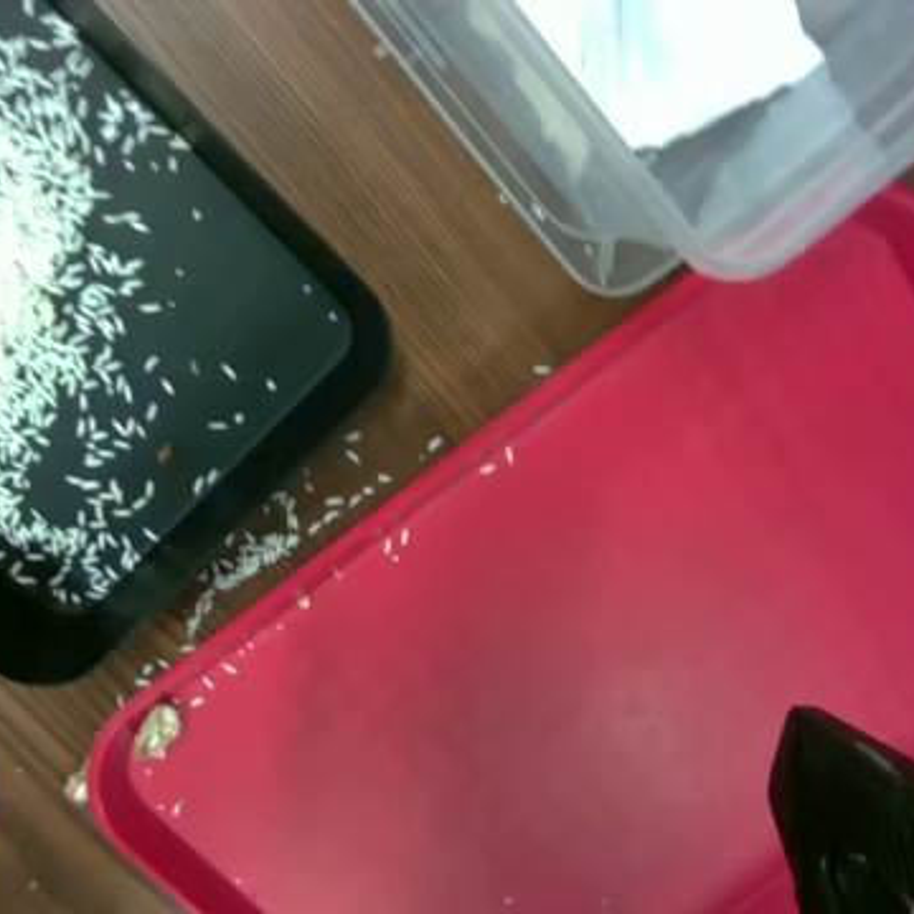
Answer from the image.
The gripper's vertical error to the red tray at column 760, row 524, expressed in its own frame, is 10.8 cm down.
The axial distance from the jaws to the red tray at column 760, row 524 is 23.4 cm.
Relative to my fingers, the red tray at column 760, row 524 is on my right.
